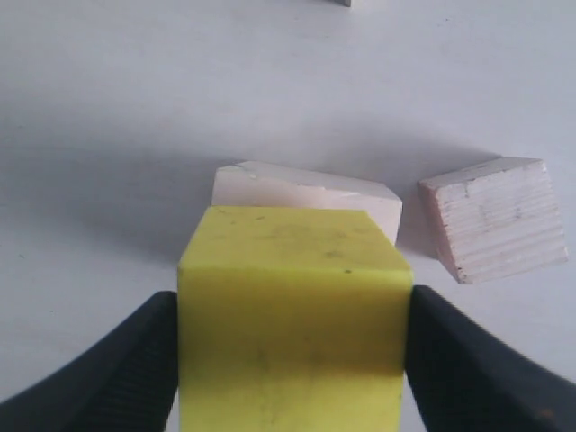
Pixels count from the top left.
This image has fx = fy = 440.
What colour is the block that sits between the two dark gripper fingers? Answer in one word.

Yellow

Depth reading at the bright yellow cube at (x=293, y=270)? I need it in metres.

Estimated at 0.105 metres.

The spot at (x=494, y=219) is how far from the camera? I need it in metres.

It's 0.208 metres away.

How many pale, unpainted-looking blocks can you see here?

There are two pale, unpainted-looking blocks.

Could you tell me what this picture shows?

A brightly coloured block is between two dark, blurry gripper fingers, with pale wooden-looking blocks behind it on a light grey surface.

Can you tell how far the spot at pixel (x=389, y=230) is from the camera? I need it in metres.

It's 0.185 metres away.

